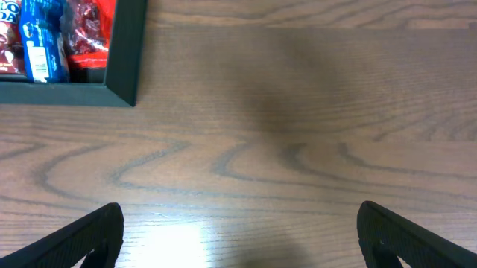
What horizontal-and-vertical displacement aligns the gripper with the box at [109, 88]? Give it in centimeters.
left: 13.8 cm, then up: 0.6 cm
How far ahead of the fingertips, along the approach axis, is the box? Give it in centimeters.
18.5 cm
